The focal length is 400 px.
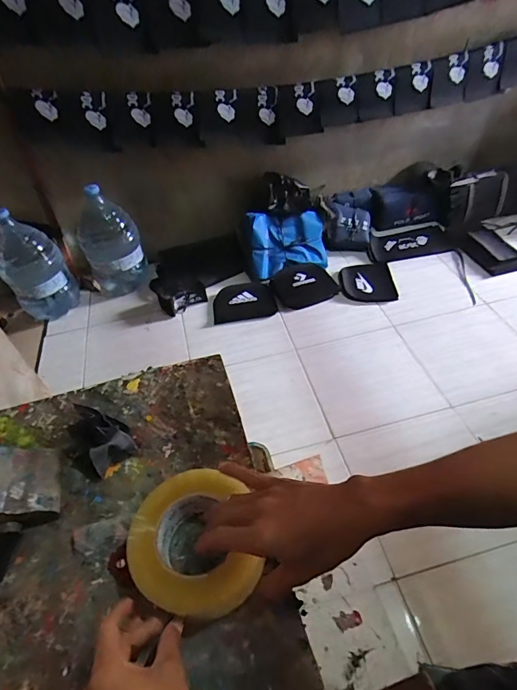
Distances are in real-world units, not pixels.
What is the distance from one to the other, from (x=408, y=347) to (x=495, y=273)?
0.573 m

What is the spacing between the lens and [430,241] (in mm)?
1785

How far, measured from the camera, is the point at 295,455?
1.188m

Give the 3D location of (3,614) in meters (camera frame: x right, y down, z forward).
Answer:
(-0.259, 0.273, 0.402)

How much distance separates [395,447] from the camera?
119.8 cm

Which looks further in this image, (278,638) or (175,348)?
(175,348)

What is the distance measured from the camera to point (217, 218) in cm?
179.6

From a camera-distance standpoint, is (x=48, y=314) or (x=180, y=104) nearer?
(x=180, y=104)

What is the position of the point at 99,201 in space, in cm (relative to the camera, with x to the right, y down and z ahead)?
(-61.9, -55.9, 154.1)

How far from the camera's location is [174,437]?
53.5 cm

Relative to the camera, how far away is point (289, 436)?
1.228 meters

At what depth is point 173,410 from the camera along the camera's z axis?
566 millimetres

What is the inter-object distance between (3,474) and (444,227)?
194.3 cm

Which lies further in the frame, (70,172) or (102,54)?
(70,172)

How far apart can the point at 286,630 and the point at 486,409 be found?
110.2 centimetres

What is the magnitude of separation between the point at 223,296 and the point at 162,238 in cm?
43.0

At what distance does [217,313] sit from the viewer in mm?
1641

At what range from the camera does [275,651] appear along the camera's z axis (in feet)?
1.211

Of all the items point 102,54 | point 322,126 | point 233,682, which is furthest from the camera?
point 322,126

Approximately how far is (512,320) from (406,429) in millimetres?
651

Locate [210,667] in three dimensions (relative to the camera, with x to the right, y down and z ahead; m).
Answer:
(-0.044, 0.295, 0.363)

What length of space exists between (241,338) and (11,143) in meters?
1.093

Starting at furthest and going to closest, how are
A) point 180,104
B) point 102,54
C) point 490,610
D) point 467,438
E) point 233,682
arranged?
1. point 180,104
2. point 102,54
3. point 467,438
4. point 490,610
5. point 233,682
